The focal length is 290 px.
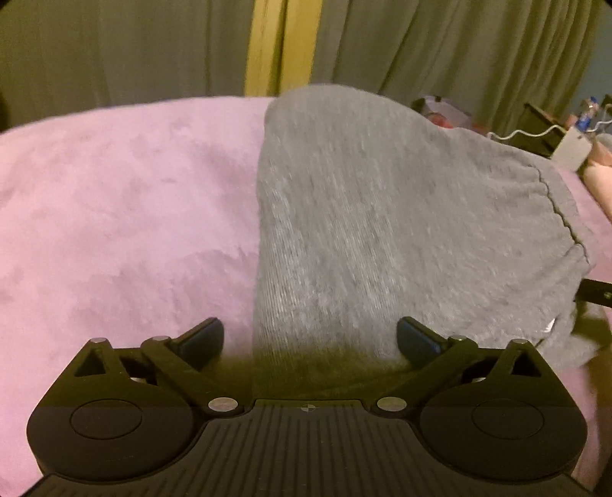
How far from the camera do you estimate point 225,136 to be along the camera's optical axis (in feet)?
0.936

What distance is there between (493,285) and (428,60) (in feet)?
3.738

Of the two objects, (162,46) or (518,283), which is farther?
(162,46)

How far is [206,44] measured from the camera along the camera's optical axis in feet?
2.492

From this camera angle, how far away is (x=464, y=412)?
0.051 meters

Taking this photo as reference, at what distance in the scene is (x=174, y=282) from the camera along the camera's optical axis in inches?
6.87

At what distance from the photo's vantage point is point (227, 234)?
20.5cm

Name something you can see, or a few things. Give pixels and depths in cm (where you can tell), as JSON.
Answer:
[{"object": "charger", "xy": [570, 147]}, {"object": "pink blanket", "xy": [114, 210], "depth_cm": 20.4}, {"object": "yellow strip", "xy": [287, 46], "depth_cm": 81.7}]

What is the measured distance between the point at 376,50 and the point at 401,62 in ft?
0.404

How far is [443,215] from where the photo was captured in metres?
0.198

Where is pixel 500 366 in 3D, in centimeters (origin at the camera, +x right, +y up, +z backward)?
(5.8, -3.4, -6.6)

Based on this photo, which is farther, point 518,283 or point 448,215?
point 448,215

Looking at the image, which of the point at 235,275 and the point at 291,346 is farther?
the point at 235,275

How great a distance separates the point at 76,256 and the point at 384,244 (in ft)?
0.750

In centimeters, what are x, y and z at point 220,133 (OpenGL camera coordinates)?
(-9.6, 13.2, -28.9)

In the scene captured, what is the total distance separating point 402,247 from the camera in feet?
0.560

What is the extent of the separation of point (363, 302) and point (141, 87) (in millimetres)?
1152

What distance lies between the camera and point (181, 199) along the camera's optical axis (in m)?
0.220
